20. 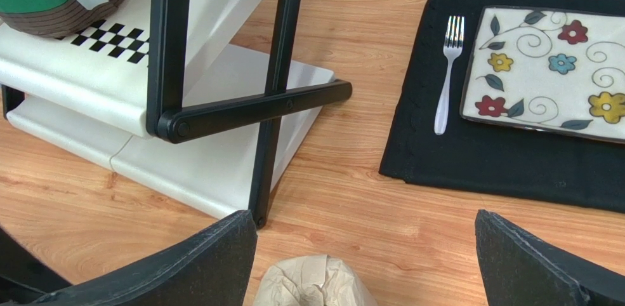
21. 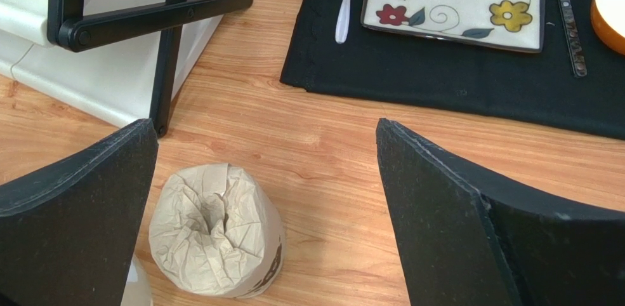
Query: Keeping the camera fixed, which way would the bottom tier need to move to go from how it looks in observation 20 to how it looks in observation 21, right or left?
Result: left
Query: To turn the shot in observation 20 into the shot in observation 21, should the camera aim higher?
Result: no
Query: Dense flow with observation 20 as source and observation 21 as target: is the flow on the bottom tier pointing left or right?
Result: left
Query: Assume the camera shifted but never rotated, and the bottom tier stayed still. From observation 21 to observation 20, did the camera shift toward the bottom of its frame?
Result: no
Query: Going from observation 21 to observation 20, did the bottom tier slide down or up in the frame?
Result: down
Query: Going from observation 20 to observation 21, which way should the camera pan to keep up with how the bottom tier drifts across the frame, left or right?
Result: left
